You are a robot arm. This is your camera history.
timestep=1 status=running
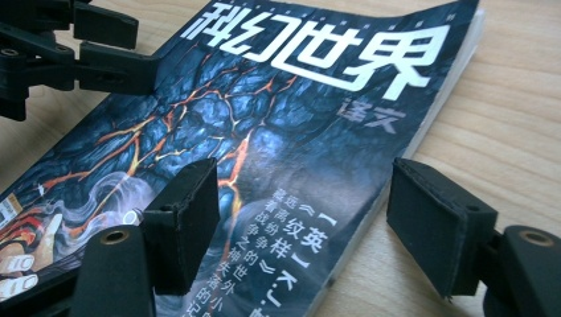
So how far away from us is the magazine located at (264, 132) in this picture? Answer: 13.6 centimeters
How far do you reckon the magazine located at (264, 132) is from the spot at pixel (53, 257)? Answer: 11.5 centimeters
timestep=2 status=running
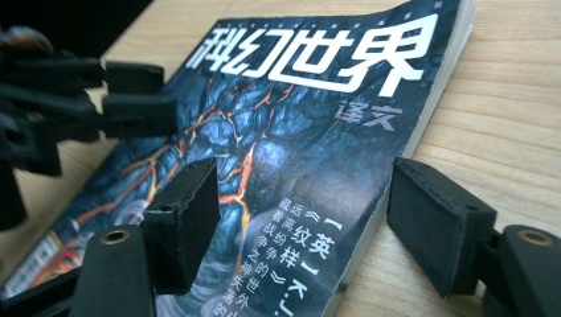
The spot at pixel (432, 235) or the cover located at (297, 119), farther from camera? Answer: the cover located at (297, 119)
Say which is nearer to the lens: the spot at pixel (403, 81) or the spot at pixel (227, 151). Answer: the spot at pixel (403, 81)
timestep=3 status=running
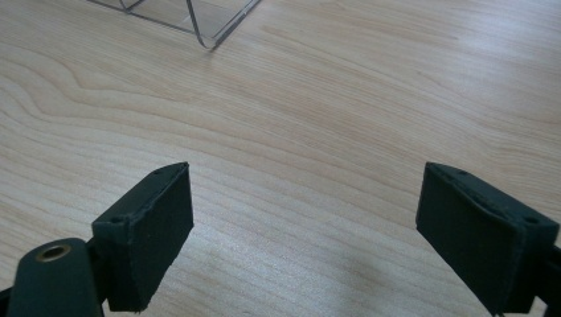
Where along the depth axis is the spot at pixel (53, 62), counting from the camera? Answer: 18.3 centimeters
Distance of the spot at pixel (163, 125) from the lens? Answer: 16.0 centimeters
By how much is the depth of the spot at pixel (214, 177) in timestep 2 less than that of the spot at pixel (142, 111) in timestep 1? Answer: 7.9 centimeters
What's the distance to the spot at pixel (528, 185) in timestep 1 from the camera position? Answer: 10.2 centimeters
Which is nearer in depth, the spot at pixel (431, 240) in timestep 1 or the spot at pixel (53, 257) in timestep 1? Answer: the spot at pixel (431, 240) in timestep 1
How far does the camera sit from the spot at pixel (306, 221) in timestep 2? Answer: 11.0 centimeters
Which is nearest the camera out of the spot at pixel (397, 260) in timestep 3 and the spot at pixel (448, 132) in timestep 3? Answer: the spot at pixel (397, 260) in timestep 3
